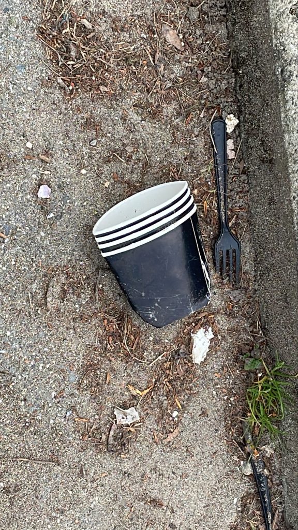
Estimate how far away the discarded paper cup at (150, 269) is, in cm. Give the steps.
Edge pixels: (105, 260), (197, 214)
Actual size ≈ 9.6 cm
Size in the image = √((197 − 105)² + (260 − 214)²) = 103 px
Focal length ≈ 790 px
Distance = focal length × actual size / size in the image = 790 × 9.6 / 103 = 73.6 cm
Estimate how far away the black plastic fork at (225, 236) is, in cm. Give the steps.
Edge pixels: (222, 119), (227, 277)
Actual size ≈ 16.1 cm
Size in the image = √((227 − 222)² + (277 − 119)²) = 158 px
Distance = focal length × actual size / size in the image = 790 × 16.1 / 158 = 80.5 cm
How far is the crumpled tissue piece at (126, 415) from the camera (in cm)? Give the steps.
Edge pixels: (115, 416), (139, 416)
Actual size ≈ 2.5 cm
Size in the image = 139 − 115 = 24 px
Distance = focal length × actual size / size in the image = 790 × 2.5 / 24 = 82.3 cm
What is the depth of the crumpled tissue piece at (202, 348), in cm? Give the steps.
Edge pixels: (201, 327), (201, 362)
Actual size ≈ 3.5 cm
Size in the image = 362 − 327 = 35 px
Distance = focal length × actual size / size in the image = 790 × 3.5 / 35 = 79.0 cm
